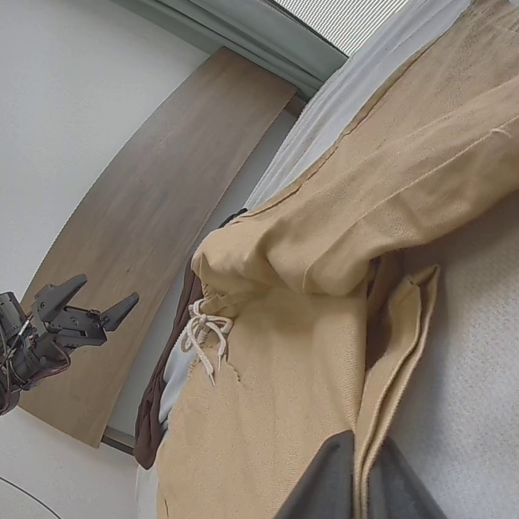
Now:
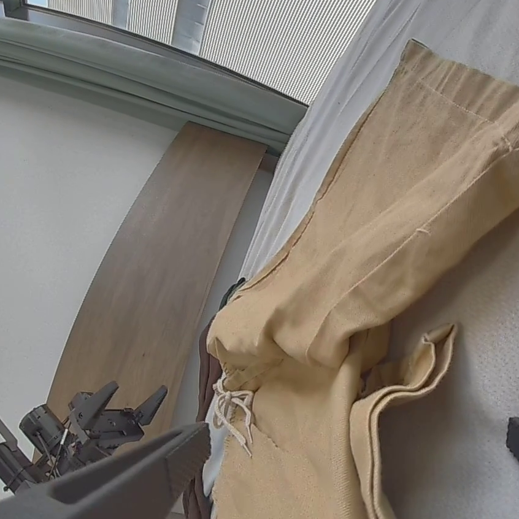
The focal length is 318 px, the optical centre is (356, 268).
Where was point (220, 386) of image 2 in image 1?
[196, 307]
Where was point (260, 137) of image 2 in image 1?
[293, 77]
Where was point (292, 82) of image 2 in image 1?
[337, 31]
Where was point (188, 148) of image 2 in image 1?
[216, 73]
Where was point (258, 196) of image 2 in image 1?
[277, 136]
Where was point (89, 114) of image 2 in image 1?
[124, 20]
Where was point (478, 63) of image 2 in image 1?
out of view
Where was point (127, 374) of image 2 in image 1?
[107, 286]
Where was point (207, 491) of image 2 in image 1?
[162, 416]
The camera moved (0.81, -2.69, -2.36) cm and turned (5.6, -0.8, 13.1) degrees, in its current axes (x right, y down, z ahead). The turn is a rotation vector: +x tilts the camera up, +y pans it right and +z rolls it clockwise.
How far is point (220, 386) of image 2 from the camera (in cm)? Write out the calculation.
Same point in image 1: (196, 307)
Lens distortion: too large to triangulate
Estimated depth ≈ 37.9 cm
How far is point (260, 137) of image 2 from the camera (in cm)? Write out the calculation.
Same point in image 1: (293, 77)
Lens distortion: too large to triangulate
Estimated depth ≈ 129.7 cm
